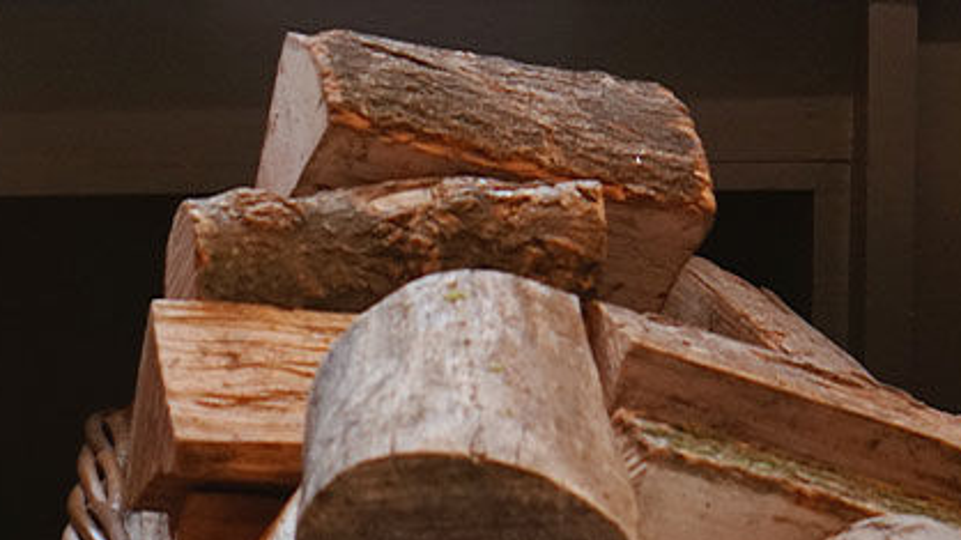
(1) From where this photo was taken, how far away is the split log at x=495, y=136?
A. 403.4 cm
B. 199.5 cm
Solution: B
